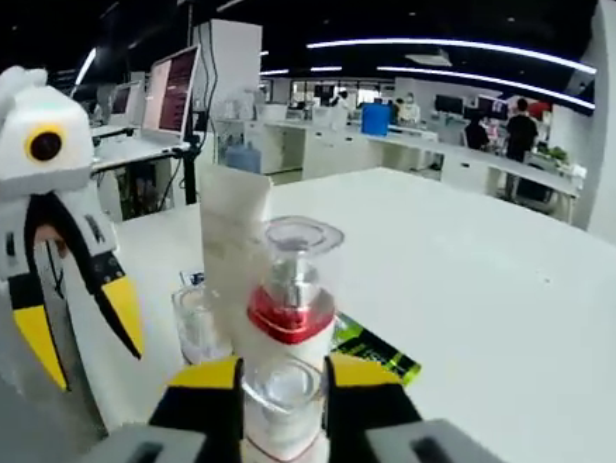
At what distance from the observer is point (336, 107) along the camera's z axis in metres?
2.945

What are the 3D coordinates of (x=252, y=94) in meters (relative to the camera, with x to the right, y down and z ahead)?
(-0.757, -1.910, 3.773)

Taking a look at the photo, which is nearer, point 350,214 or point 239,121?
point 350,214

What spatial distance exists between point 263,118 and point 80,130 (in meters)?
3.737

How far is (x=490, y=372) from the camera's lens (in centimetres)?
23.7

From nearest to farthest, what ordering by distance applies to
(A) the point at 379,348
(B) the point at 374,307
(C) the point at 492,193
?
(A) the point at 379,348 < (B) the point at 374,307 < (C) the point at 492,193

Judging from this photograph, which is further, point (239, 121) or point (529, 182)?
point (239, 121)

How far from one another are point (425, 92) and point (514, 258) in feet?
18.425

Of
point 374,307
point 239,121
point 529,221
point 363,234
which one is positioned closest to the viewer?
point 374,307

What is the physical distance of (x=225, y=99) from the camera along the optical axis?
3.920 metres

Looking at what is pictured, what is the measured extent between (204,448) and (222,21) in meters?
4.923

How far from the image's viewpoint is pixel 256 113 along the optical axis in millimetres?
3667

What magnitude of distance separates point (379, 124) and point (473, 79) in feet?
11.383

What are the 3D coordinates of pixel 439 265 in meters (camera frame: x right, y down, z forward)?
(0.215, 0.055, 0.447)

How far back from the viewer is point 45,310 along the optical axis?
0.355 ft

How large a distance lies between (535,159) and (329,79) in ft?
13.200

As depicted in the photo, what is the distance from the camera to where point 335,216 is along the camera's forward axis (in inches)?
24.61

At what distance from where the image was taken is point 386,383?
8.1 cm

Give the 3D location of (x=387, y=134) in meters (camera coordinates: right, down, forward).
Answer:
(0.865, -1.036, 2.985)

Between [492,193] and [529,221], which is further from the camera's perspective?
[492,193]

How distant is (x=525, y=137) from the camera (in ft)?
8.407

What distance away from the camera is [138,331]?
0.144 metres
